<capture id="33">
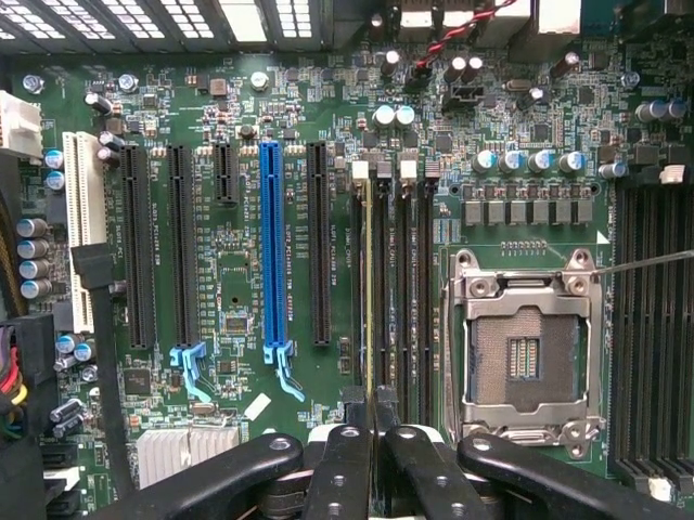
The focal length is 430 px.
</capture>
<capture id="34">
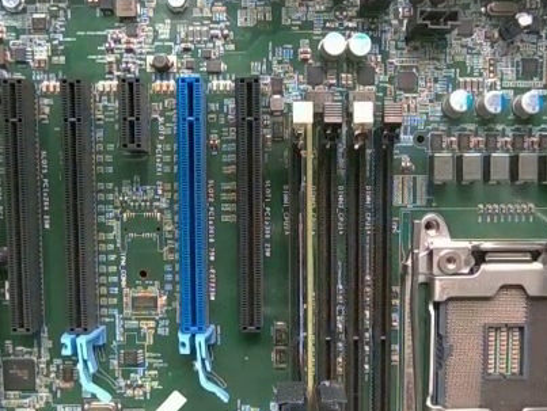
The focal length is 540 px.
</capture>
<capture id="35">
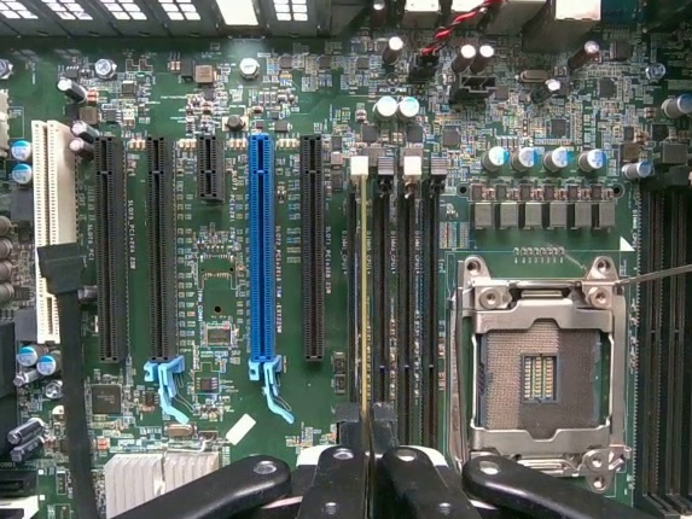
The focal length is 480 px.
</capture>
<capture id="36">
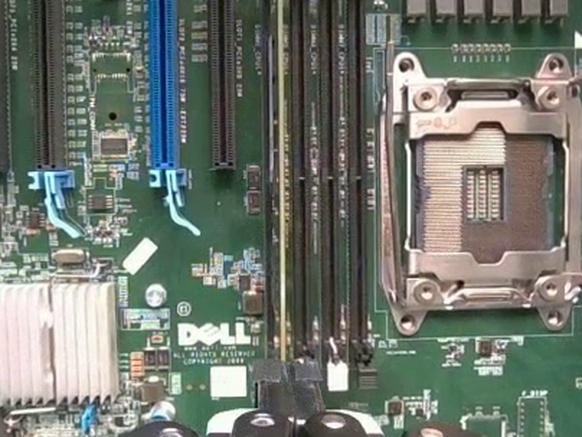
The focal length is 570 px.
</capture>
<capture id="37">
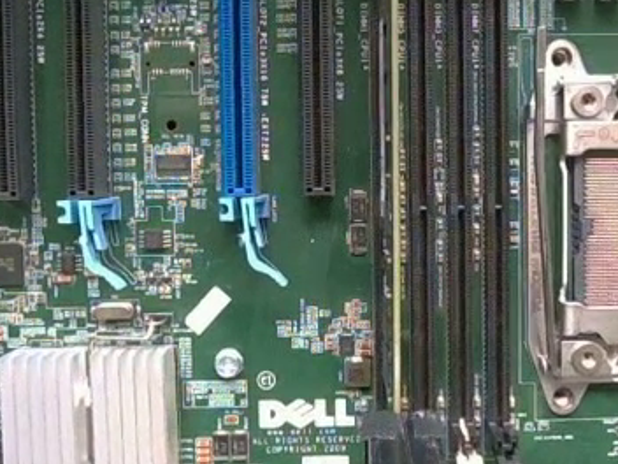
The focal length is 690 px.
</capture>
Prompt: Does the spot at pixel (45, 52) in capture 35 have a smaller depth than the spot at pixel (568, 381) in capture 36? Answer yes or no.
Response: Yes.

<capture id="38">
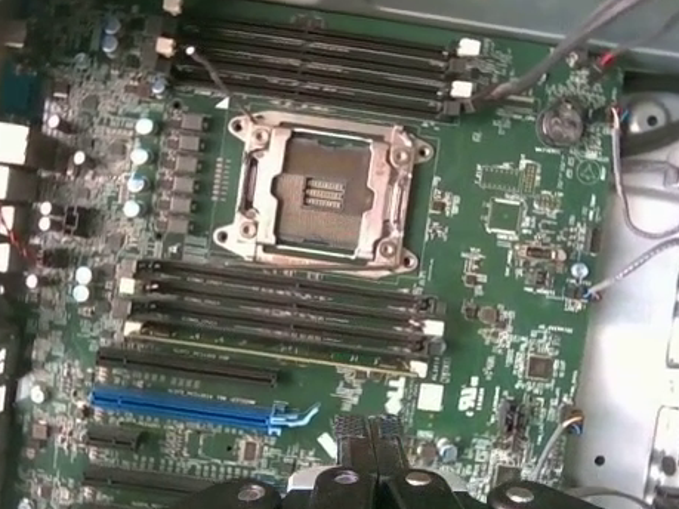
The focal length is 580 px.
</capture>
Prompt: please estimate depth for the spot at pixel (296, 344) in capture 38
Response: 0.296 m.

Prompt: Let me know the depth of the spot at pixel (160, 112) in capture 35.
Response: 0.195 m.

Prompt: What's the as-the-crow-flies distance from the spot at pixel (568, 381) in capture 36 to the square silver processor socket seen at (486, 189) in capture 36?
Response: 0.081 m.

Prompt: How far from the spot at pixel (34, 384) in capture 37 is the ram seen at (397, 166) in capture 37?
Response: 0.112 m.

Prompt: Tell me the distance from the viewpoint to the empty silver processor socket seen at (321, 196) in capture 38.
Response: 0.293 m.

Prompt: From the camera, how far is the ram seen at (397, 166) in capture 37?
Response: 0.179 m.

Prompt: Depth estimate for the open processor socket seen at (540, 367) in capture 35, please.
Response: 0.202 m.

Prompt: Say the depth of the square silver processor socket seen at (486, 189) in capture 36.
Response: 0.214 m.

